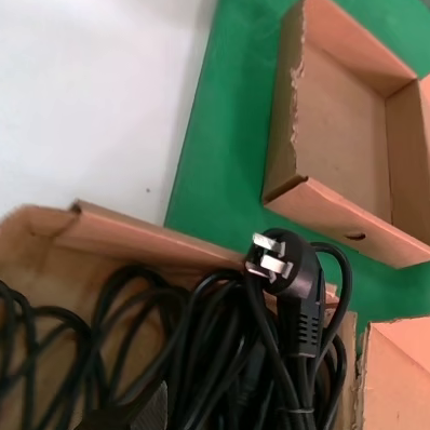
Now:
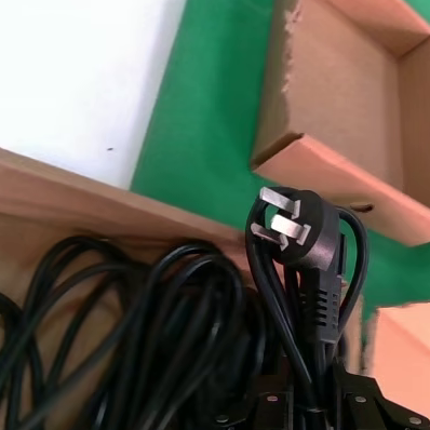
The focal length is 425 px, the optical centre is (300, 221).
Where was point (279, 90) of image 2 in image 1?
[287, 139]
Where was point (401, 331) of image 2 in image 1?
[389, 343]
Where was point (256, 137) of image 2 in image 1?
[266, 177]
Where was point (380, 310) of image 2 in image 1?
[372, 325]
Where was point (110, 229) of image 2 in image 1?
[156, 260]
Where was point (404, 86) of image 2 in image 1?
[391, 125]
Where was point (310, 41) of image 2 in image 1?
[309, 88]
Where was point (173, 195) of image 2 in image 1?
[199, 228]
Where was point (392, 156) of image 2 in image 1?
[381, 188]
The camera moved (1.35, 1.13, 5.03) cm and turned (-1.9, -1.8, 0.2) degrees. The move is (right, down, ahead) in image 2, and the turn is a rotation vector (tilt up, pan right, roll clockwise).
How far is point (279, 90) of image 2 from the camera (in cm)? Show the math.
Match in image 1: (287, 139)
Lens distortion: small
Corrected for the turn = (287, 139) rotated by (1.9, 1.8, -0.2) degrees = (300, 124)
Parallax in y = 124 - 90 = 34 px
Pixels from centre = 124 - 221 = -97 px
Depth = (focal length × move down - pixels from centre × move ahead) / parallax = (425 × 1.13 - (-97) × 5.03) / 34 = (480.25 - (-487.91)) / 34 = 968.16 / 34 = 28.5 cm
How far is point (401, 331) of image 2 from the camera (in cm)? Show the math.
Match in image 1: (389, 343)
Lens distortion: small
Corrected for the turn = (389, 343) rotated by (1.9, 1.8, -0.2) degrees = (403, 328)
Parallax in y = 328 - 331 = -3 px, too small to triangulate
Estimated depth ≈ 29.4 cm
